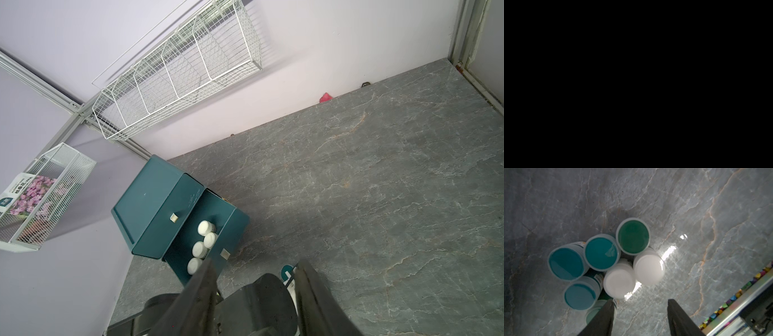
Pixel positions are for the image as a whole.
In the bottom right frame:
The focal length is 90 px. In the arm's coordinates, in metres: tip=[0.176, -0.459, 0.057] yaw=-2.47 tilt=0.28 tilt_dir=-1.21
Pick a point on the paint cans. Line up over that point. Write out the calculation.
Paint cans: pixel (601, 252)
Spot straight below the gripper: (636, 282)
Offset right in the image ≈ -0.035 m
Offset up in the image ≈ 0.049 m
Image right, in the arm's axes = (cos(yaw), sin(yaw)) = (cos(-2.47), sin(-2.47)) = (-0.783, -0.622)
Image up, in the arm's axes = (-sin(yaw), cos(yaw)) = (0.622, -0.783)
Move = offset right × image right + offset up × image up = -0.035 × (-0.783, -0.622) + 0.049 × (0.622, -0.783) = (0.058, -0.017) m
New position = tip + move = (0.176, -0.459) + (0.058, -0.017) = (0.234, -0.476) m
Length of the move = √(0.058² + (-0.017)²) = 0.060 m
Lined up already (within 0.02 m)? 0.060 ≥ 0.02, so no
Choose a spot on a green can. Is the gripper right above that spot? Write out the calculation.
Green can: pixel (633, 236)
Spot straight below the gripper: (636, 282)
Offset right in the image ≈ -0.004 m
Offset up in the image ≈ 0.064 m
Image right, in the arm's axes = (cos(yaw), sin(yaw)) = (cos(-2.47), sin(-2.47)) = (-0.783, -0.622)
Image up, in the arm's axes = (-sin(yaw), cos(yaw)) = (0.622, -0.783)
Move = offset right × image right + offset up × image up = -0.004 × (-0.783, -0.622) + 0.064 × (0.622, -0.783) = (0.043, -0.048) m
New position = tip + move = (0.176, -0.459) + (0.043, -0.048) = (0.219, -0.507) m
Length of the move = √(0.043² + (-0.048)²) = 0.064 m
Lined up (within 0.02 m)? 0.064 ≥ 0.02, so no
